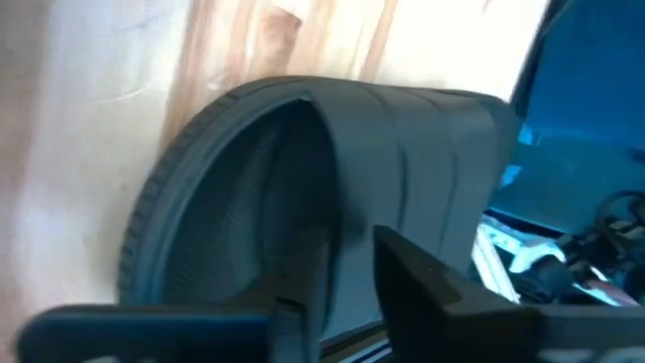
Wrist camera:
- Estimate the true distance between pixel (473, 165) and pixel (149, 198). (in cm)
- 13.6 centimetres
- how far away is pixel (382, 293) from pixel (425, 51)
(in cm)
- 16.7 centimetres
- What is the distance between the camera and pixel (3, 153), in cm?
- 8.2 centimetres
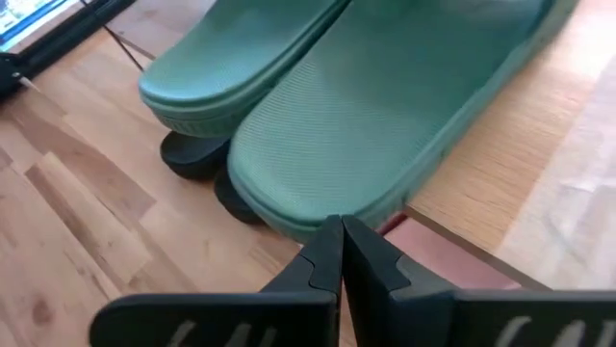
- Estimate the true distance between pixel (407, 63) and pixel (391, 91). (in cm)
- 2.0 centimetres
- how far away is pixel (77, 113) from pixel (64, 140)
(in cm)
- 5.1 centimetres
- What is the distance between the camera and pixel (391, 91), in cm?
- 15.0 centimetres
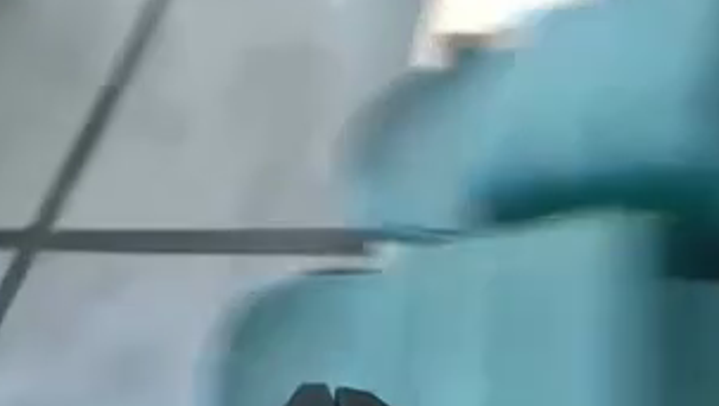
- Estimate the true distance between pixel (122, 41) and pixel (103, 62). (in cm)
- 9.9 centimetres
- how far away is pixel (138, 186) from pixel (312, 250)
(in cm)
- 58.1 centimetres
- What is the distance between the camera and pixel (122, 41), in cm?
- 246.0 centimetres
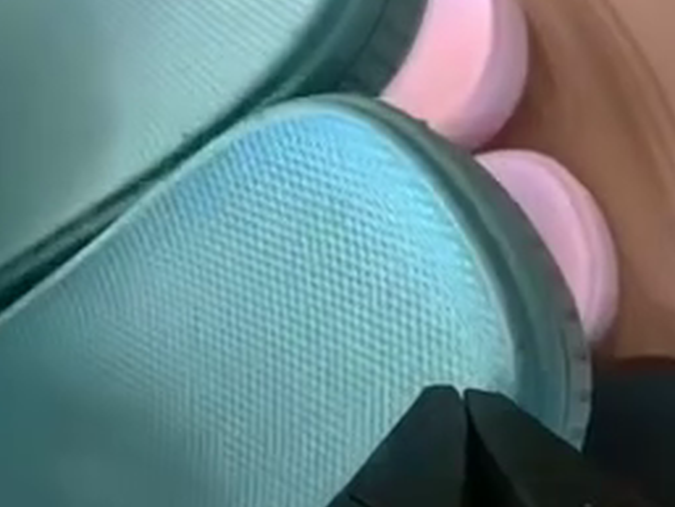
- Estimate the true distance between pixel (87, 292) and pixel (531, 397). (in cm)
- 8.4 centimetres
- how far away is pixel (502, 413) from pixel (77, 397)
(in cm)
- 8.6 centimetres
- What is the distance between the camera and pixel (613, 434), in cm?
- 24.6 centimetres
